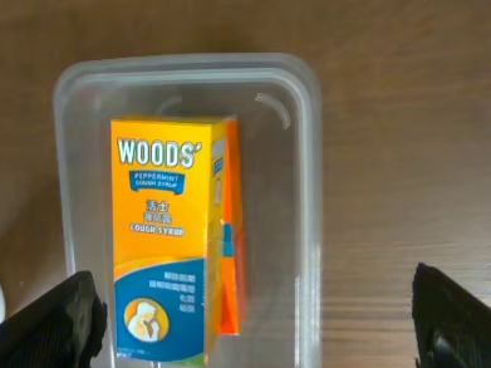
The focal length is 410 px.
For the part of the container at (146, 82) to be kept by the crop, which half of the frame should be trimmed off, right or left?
Right
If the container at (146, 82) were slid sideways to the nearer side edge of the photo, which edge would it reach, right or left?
Left
